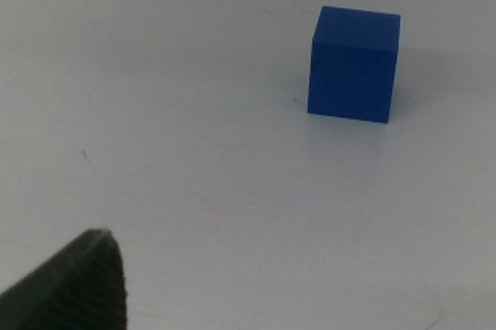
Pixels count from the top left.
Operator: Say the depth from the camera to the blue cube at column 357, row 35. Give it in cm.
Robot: ~42.9 cm
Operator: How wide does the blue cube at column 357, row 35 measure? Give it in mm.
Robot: ~49 mm
